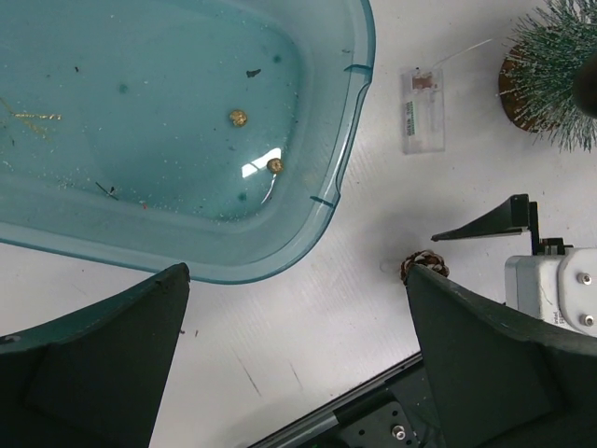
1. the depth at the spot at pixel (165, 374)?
Approximately 4.9 inches.
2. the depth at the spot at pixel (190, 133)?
Approximately 12.6 inches.
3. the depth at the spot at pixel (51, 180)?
Approximately 12.1 inches.
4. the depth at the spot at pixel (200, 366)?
Approximately 13.9 inches.
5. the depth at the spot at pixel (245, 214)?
Approximately 13.3 inches.
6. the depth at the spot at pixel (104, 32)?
Approximately 11.7 inches.
